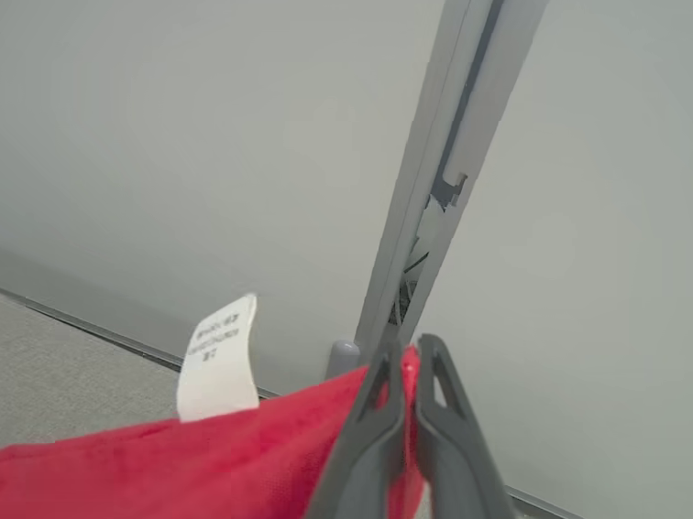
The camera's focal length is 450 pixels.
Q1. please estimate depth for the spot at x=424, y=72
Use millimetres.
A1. 408 millimeters

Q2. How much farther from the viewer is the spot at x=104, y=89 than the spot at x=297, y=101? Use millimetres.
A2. 84 millimeters

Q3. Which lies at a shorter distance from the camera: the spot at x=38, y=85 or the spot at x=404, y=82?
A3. the spot at x=404, y=82

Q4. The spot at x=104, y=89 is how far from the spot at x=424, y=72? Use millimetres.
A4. 361 millimeters

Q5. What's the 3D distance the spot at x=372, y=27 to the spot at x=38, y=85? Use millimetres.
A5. 414 millimeters

